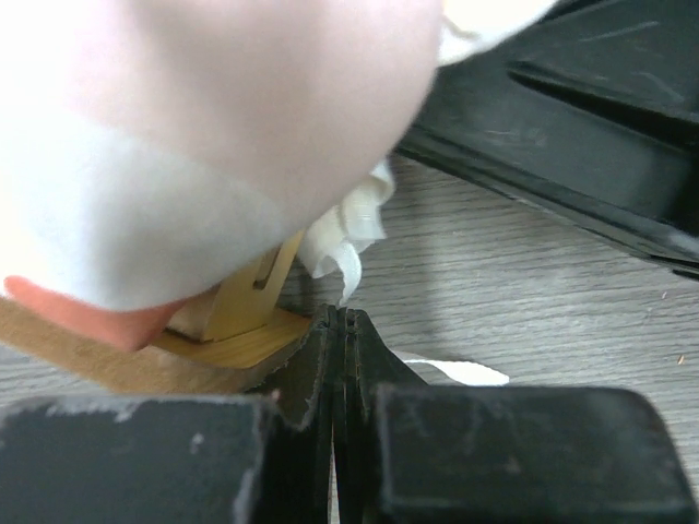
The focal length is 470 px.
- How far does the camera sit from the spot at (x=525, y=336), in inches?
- The depth is 7.0 inches.
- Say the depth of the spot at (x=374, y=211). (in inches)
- About 7.1 inches.
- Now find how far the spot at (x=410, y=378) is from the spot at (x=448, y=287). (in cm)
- 9.3 centimeters
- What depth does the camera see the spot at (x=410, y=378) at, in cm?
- About 9.4 centimeters.
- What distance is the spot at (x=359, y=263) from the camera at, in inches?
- Depth: 7.2 inches.
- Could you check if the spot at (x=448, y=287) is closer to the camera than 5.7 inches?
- No
